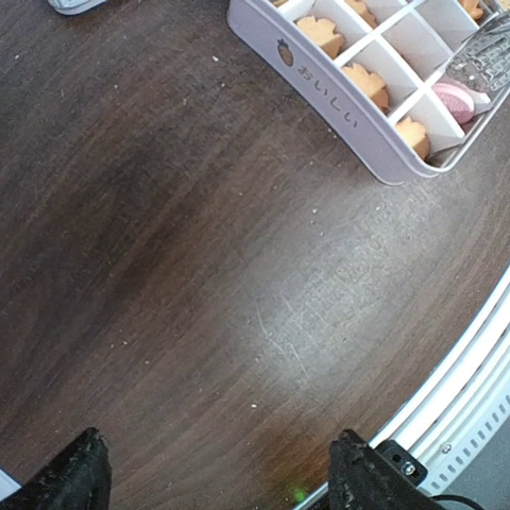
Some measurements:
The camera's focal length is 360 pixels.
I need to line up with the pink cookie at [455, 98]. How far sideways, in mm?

right: 163

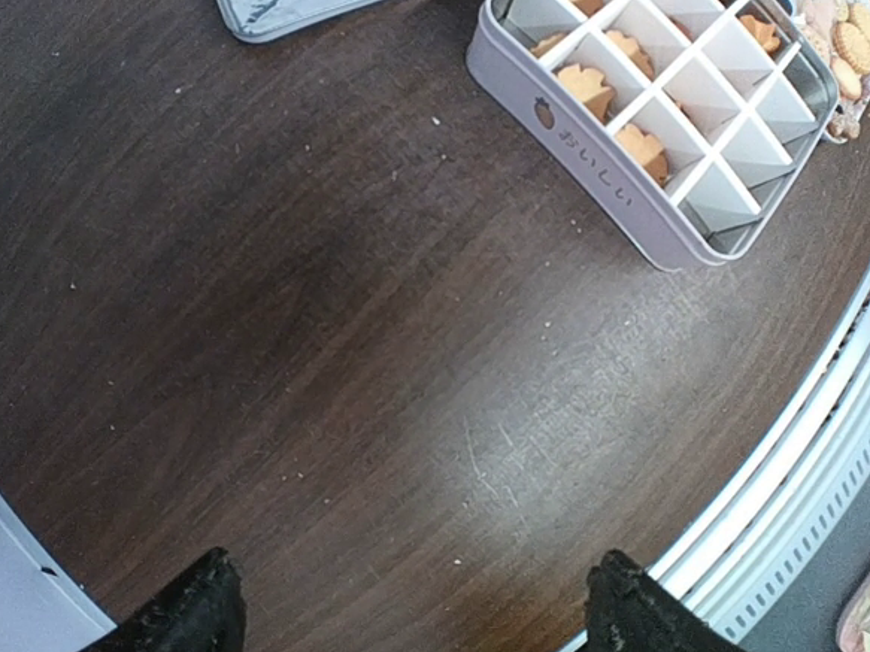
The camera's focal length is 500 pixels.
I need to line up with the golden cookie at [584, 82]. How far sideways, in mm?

right: 88

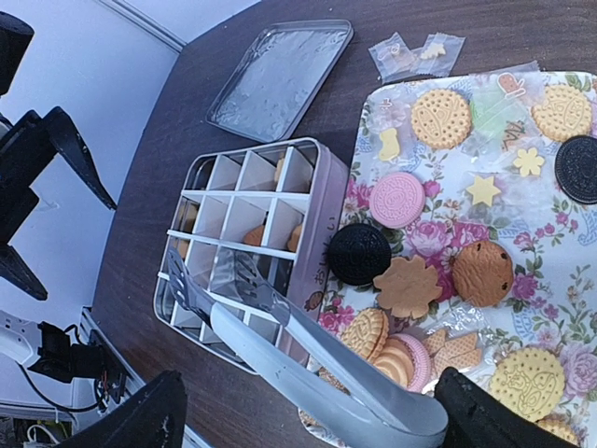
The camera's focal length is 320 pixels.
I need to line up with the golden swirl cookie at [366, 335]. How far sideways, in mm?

right: 37

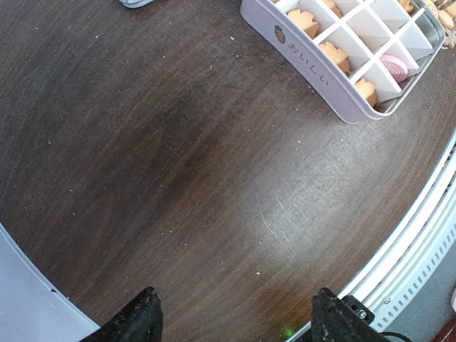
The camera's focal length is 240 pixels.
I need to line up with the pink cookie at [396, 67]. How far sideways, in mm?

right: 161

